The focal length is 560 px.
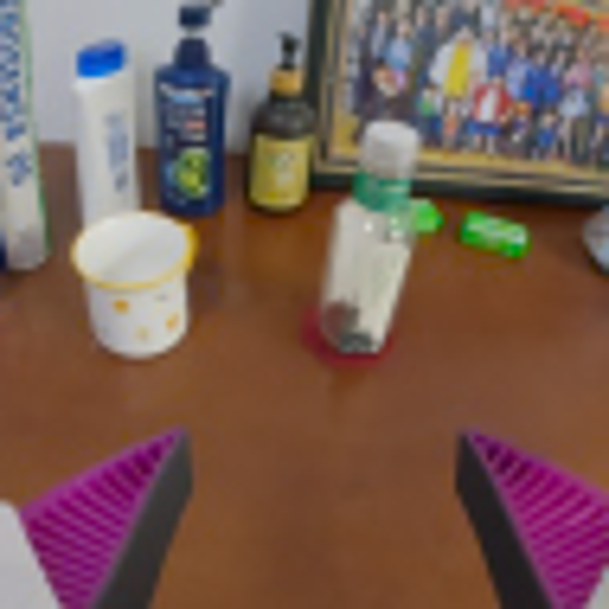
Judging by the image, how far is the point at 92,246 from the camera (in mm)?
436

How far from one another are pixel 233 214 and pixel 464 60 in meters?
0.34

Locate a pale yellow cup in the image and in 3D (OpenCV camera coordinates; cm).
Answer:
[137, 285], at (-12.3, -1.2, 40.1)

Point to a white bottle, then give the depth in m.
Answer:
(105, 137), 0.510 m

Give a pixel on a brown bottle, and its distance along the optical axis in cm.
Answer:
(285, 131), 56.9 cm

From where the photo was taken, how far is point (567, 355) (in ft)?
1.69

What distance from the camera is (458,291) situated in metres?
0.57

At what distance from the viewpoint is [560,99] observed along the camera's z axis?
649mm

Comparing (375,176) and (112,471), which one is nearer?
(112,471)

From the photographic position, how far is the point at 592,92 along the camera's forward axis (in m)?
0.65

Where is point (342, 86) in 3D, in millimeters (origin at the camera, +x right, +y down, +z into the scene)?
(45, -257, 627)

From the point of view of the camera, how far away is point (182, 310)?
0.47m

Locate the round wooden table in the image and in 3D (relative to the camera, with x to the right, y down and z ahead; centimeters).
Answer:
[317,477], at (0.8, 12.8, 39.9)

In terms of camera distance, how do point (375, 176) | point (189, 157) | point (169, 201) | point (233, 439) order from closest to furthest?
point (375, 176)
point (233, 439)
point (189, 157)
point (169, 201)

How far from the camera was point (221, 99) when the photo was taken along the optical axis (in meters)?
0.54

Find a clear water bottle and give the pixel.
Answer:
(375,253)

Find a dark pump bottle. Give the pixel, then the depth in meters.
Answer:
(195, 118), 0.539 meters

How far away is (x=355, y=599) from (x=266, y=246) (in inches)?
14.82

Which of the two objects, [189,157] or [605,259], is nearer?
[189,157]

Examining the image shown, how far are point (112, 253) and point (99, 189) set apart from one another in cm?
12.1

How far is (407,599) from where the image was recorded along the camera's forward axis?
1.086 ft

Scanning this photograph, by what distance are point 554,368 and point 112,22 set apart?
65.4 cm

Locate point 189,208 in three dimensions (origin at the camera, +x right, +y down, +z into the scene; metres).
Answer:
(-0.130, -0.105, 0.613)
